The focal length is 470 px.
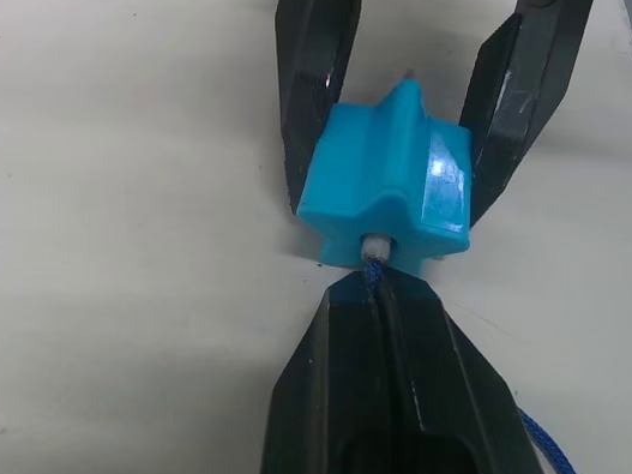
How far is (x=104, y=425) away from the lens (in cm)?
9.1

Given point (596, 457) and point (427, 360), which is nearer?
point (427, 360)

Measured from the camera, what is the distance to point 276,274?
0.355ft

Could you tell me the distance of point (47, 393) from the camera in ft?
0.305

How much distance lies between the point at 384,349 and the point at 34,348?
73 millimetres

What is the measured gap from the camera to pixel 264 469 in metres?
0.058

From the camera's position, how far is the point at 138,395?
93 millimetres

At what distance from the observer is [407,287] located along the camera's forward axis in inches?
3.48

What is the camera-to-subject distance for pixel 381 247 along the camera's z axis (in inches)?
3.73

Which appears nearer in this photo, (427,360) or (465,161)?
(427,360)

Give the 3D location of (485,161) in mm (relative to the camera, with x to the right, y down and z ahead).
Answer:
(35, -16, 98)

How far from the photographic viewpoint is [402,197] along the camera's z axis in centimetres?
8.9

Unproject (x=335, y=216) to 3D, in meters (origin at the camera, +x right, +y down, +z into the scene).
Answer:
(0.004, -0.004, 0.093)

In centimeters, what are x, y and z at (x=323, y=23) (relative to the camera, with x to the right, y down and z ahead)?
(0.2, -4.7, 10.4)

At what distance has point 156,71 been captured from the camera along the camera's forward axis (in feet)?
0.441

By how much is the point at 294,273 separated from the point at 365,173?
2.9 cm

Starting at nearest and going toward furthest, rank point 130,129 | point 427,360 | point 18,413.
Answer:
point 427,360, point 18,413, point 130,129

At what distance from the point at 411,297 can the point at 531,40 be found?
0.060 m

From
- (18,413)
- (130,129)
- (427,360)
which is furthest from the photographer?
(130,129)

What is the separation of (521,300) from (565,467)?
3.6 cm

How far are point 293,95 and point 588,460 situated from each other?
3.83 inches

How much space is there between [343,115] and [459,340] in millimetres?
54
